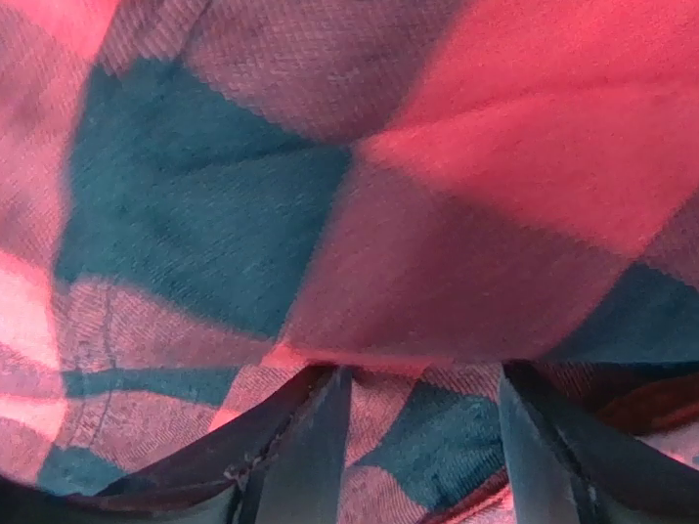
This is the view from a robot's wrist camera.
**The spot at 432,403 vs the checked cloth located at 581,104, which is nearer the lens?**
The checked cloth located at 581,104, it seems.

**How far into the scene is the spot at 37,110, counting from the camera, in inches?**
I'd say 5.1 in.

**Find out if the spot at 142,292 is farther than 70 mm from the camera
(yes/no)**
yes

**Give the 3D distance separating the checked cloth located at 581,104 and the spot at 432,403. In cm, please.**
That's roughly 7.2 cm.

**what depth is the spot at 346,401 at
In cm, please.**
That's 13.5 cm.

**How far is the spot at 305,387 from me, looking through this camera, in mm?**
Looks like 117 mm.

